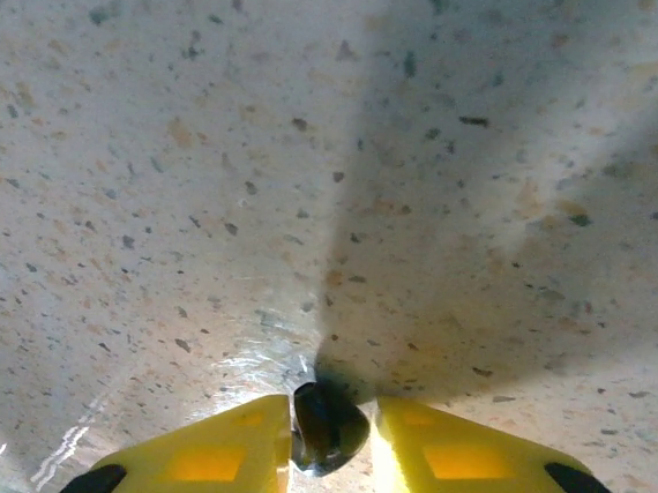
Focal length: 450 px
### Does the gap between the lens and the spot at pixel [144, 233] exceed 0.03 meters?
Yes

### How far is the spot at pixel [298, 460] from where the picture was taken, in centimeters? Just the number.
9.2

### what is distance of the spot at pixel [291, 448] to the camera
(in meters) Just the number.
0.088

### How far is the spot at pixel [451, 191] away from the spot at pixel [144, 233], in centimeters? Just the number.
5.5

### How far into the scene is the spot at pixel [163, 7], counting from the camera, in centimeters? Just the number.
5.4

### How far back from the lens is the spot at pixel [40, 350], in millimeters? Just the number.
129

